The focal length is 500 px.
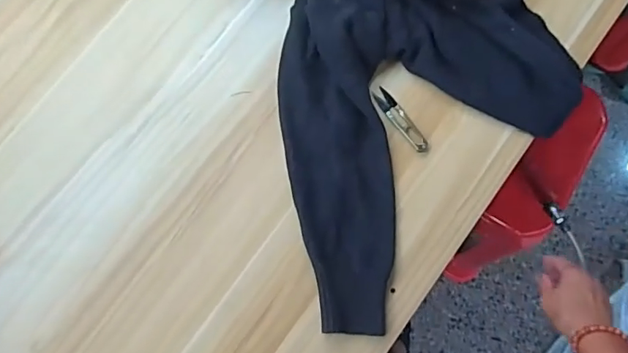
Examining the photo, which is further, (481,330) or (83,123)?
(481,330)

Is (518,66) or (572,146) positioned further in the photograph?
(572,146)

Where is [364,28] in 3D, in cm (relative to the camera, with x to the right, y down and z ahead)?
(6.2, -18.5, 61.9)

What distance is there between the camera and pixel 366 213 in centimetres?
61.4

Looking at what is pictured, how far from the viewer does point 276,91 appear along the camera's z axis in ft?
2.134

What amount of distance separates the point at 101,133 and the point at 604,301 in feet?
2.149

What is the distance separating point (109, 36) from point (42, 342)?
0.402 m

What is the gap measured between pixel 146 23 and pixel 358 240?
414mm

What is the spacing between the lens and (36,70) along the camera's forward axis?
0.660 m

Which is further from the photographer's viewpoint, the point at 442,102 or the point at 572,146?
the point at 572,146

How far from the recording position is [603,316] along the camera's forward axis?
1.879 ft

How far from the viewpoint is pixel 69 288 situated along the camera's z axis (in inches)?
24.00

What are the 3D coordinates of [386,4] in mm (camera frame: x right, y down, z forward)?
(96, -227, 658)

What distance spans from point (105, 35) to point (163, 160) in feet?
0.649

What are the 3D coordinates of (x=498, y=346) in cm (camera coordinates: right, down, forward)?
(47.7, 43.8, 128.3)

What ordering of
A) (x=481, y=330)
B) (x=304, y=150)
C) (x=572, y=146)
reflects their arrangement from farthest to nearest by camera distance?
(x=481, y=330) > (x=572, y=146) > (x=304, y=150)

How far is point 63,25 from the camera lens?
0.673 meters

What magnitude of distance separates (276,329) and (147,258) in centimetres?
18.3

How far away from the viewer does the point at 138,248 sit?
62.2 centimetres

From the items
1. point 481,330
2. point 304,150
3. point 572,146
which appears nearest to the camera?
point 304,150

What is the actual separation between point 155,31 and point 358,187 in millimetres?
351

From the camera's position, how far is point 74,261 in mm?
616

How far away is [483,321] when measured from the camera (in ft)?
4.249
